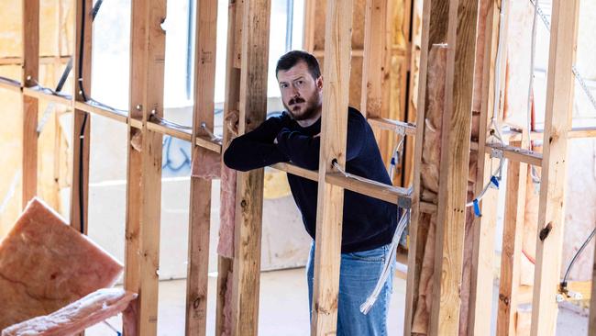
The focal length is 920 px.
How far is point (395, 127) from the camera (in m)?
4.383
